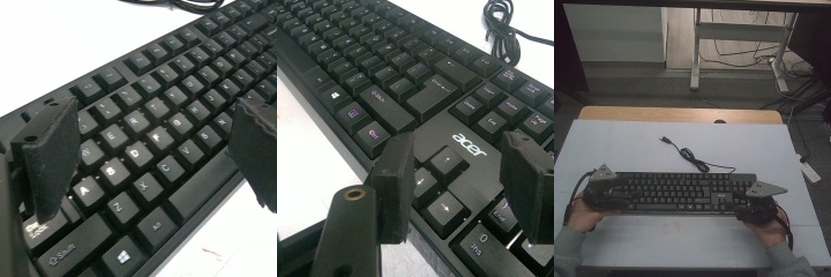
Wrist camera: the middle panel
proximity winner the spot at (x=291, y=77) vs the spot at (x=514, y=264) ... The spot at (x=514, y=264).
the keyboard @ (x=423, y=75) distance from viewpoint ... 17.9cm.
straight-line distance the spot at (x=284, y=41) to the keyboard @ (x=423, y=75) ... 13.9cm.
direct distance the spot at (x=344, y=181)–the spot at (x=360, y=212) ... 9.9cm.
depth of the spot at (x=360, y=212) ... 6.3cm.
